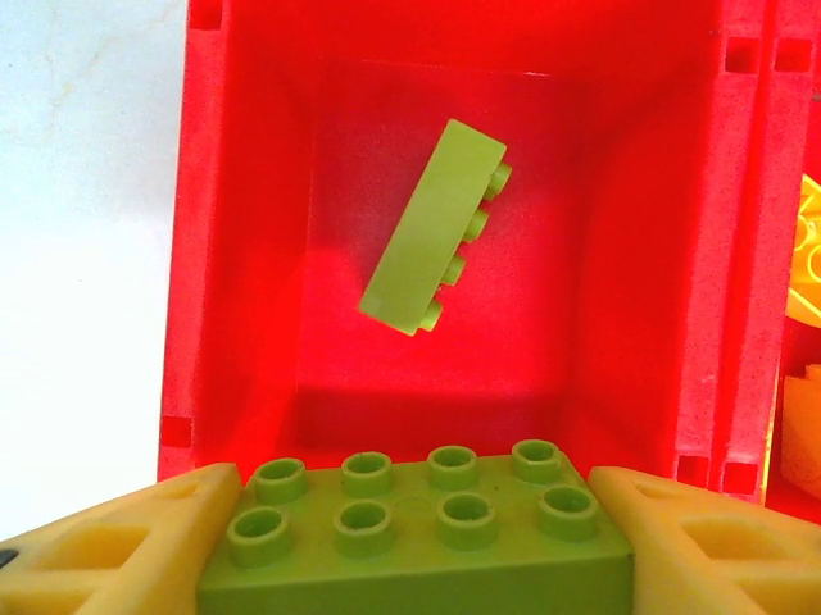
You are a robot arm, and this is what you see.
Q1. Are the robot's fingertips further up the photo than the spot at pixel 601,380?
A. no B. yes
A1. A

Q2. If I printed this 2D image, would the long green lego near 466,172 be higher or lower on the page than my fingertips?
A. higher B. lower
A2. A

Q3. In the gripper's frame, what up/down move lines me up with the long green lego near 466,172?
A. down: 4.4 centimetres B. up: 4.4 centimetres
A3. B

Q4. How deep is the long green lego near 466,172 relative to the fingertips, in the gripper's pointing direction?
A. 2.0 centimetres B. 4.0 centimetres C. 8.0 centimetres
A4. C

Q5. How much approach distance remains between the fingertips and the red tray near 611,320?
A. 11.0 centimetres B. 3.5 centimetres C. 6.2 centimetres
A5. C

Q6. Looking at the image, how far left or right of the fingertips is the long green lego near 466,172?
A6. right: 1.4 centimetres

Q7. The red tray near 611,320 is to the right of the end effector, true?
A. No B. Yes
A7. B

